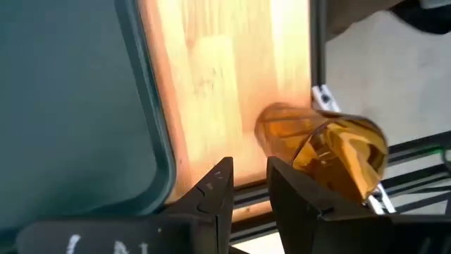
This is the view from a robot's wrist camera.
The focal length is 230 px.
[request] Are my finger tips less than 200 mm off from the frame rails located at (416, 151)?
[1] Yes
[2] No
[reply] [2] No
